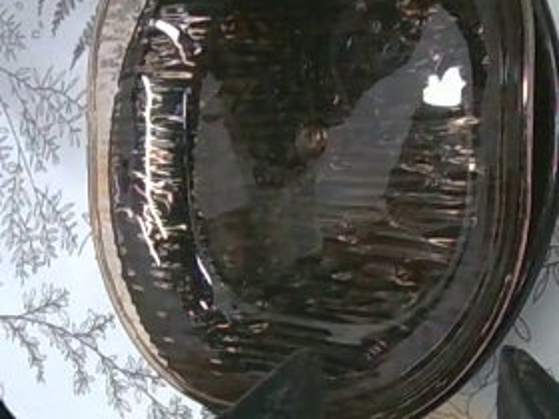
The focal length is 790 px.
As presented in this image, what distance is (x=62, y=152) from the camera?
1.031 feet

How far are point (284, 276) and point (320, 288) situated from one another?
12 millimetres

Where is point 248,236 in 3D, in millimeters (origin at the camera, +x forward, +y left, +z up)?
(219, 8, -8)

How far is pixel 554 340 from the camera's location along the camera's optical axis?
19.0 centimetres

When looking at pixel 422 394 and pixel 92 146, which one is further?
pixel 92 146

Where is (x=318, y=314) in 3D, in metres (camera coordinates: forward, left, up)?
(0.199, -0.010, -0.027)

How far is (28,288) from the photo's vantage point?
1.058ft

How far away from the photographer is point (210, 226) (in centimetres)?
22.7

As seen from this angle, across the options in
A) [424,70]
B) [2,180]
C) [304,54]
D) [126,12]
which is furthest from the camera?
[2,180]

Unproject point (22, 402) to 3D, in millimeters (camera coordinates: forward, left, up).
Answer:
(321, 99, -76)

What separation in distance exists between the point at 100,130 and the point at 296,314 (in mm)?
86

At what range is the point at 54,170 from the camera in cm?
31.7

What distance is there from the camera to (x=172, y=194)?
0.234 meters

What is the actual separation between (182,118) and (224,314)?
0.058 meters

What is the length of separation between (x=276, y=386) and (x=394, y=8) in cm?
10.7

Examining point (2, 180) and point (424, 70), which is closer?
point (424, 70)

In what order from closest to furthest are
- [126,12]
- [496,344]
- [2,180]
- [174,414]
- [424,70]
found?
[496,344]
[424,70]
[126,12]
[174,414]
[2,180]

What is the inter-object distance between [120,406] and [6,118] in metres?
0.127

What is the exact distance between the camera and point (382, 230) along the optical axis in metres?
0.190

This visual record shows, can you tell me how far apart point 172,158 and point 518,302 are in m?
0.116

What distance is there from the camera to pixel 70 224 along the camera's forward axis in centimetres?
30.9

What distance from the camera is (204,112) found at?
9.05 inches

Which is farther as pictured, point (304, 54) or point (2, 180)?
point (2, 180)
